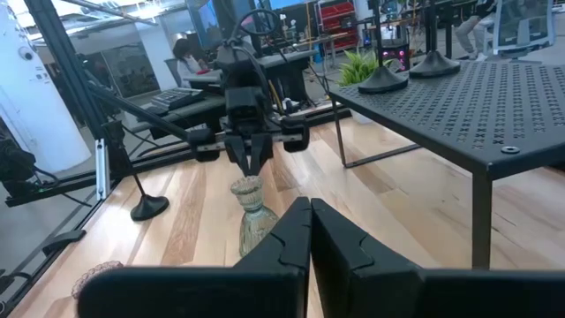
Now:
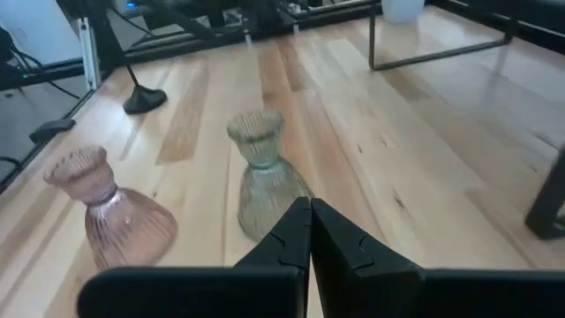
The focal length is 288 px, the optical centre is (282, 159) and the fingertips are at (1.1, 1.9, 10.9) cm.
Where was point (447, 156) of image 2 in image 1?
[407, 241]
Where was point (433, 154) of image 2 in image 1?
[396, 240]
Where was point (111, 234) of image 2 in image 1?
out of view
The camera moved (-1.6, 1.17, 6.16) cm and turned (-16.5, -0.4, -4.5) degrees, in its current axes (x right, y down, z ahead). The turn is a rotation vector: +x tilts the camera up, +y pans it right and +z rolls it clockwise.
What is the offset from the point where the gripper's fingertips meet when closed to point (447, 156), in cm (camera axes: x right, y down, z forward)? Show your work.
In image 1: (407, 241)
Lens distortion: small
Corrected for the turn = (407, 241) rotated by (16.5, 0.4, 4.5) degrees = (401, 165)
Disparity in x = 401 - 447 = -46 px
Pixels from centre = 401 - 282 = 119 px
Depth = (focal length * move right - pixels from centre * move ahead) / disparity = (288 * (-1.6) - 119 * 6.16) / (-46) = (-460.8 - 733.04) / (-46) = -1193.84 / (-46) = 26.0 cm
Right of the camera = (x - centre x) * depth / focal length = (447 - 282) * 26.0 / 288 = 14.9 cm
Down from the camera = (y - centre y) * depth / focal length = (156 - 159) * 26.0 / 288 = -0.3 cm
From the fingertips = (right, down, depth) - fingertips = (14.9, -0.3, 26.0) - (1.1, 1.9, 10.9) = (13.8, -2.2, 15.1) cm
Between the fingers? no
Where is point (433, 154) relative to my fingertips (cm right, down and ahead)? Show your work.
In image 1: (396, 240)
Lens distortion: small
Corrected for the turn = (396, 240) rotated by (16.5, 0.4, 4.5) degrees = (390, 164)
Disparity in x = 390 - 433 = -43 px
Pixels from centre = 390 - 282 = 108 px
Depth = (focal length * move right - pixels from centre * move ahead) / disparity = (288 * (-1.6) - 108 * 6.16) / (-43) = (-460.8 - 665.28) / (-43) = -1126.08 / (-43) = 26.2 cm
Right of the camera = (x - centre x) * depth / focal length = (433 - 282) * 26.2 / 288 = 13.7 cm
Down from the camera = (y - centre y) * depth / focal length = (154 - 159) * 26.2 / 288 = -0.5 cm
From the fingertips = (right, down, depth) - fingertips = (13.7, -0.5, 26.2) - (1.1, 1.9, 10.9) = (12.6, -2.4, 15.3) cm
Between the fingers? no
